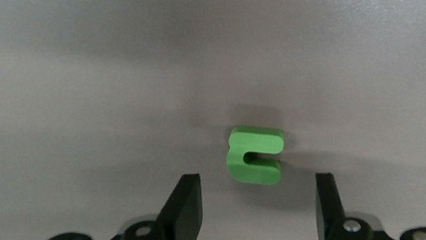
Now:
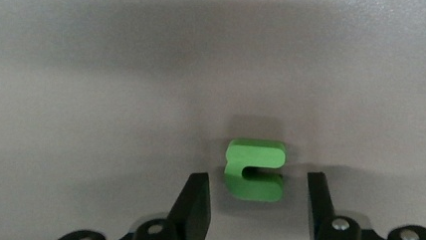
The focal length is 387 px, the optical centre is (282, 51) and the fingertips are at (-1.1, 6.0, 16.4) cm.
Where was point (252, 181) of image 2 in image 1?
[253, 165]
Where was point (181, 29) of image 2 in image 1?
[189, 23]
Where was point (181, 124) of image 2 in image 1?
[187, 112]
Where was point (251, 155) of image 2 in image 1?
[252, 142]
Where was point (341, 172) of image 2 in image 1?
[335, 159]
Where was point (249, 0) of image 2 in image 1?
out of view
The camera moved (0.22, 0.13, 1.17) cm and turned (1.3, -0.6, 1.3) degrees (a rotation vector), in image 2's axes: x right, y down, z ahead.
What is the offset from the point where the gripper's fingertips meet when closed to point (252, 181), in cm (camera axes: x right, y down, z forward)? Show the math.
Match in image 1: (253, 165)
Lens distortion: small
With the camera's turn undone = (253, 165) rotated by (-1.3, 0.6, -1.3) degrees = (260, 175)
Disparity in x = 260 − 252 = 8 px, too small to triangulate
Depth by eye ≈ 15.5 cm
Right of the camera = (x − centre x) × depth / focal length = (252 − 282) × 15.5 / 387 = -1.2 cm
Down from the camera = (y − centre y) × depth / focal length = (181 − 51) × 15.5 / 387 = 5.2 cm
From the fingertips = (right, down, depth) − fingertips = (-1.2, 5.2, 15.5) − (-1.1, 6.0, 16.4) = (-0.1, -0.8, -0.9) cm
Between the fingers? yes
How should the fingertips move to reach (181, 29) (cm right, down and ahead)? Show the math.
Match in image 1: (189, 23)
Lens distortion: small
With the camera's turn undone = (189, 23) rotated by (-1.3, 0.6, -1.3) degrees = (193, 34)
Disparity in x = 193 − 181 = 12 px
Pixels from centre = 193 − 282 = -89 px
Depth = (focal length × move right − pixels from centre × move ahead) / disparity = (387 × 0.22 − (-89) × 1.17) / 12 = (85.14 − (-104.13)) / 12 = 189.27 / 12 = 15.8 cm
Right of the camera = (x − centre x) × depth / focal length = (181 − 282) × 15.8 / 387 = -4.1 cm
Down from the camera = (y − centre y) × depth / focal length = (29 − 51) × 15.8 / 387 = -0.9 cm
From the fingertips = (right, down, depth) − fingertips = (-4.1, -0.9, 15.8) − (-1.1, 6.0, 16.4) = (-3.0, -6.9, -0.6) cm
Between the fingers? no
